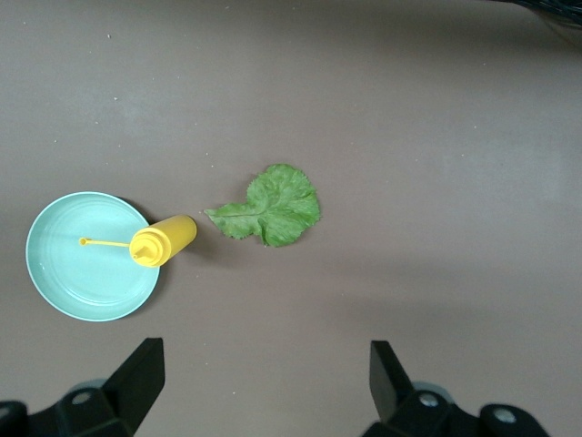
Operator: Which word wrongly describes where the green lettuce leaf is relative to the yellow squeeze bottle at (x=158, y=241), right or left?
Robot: left
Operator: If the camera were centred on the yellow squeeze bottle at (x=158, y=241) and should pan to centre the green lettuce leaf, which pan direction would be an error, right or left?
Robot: left
